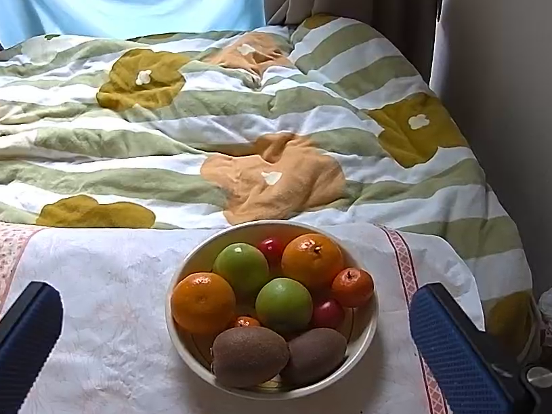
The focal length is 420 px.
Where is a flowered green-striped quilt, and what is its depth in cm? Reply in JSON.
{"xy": [313, 123], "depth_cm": 87.5}
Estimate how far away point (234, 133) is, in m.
0.888
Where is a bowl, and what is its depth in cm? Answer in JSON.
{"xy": [358, 328], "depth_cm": 35.3}
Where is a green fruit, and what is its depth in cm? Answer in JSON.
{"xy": [283, 303], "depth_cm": 34.7}
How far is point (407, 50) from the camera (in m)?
1.352
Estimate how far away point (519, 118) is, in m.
0.856
